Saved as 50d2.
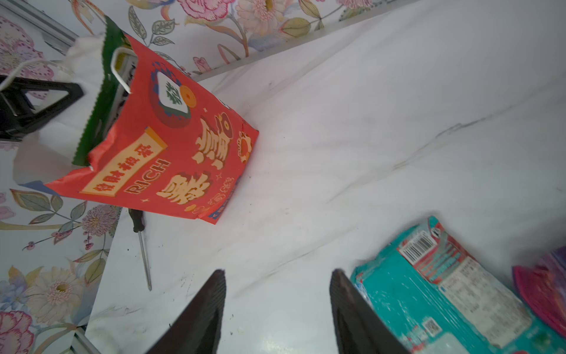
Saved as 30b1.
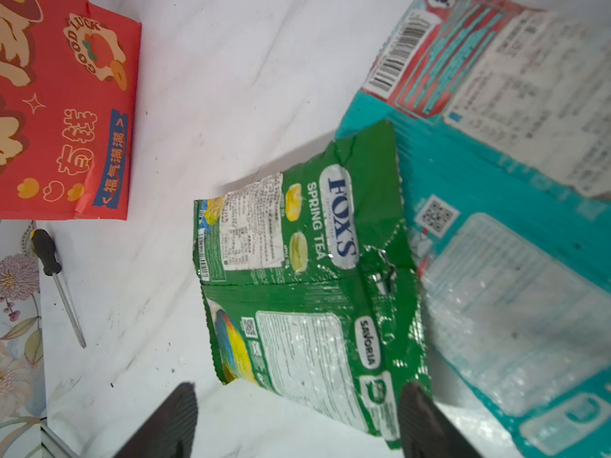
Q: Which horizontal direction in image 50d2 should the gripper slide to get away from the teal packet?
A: left
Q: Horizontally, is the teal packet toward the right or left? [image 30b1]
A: right
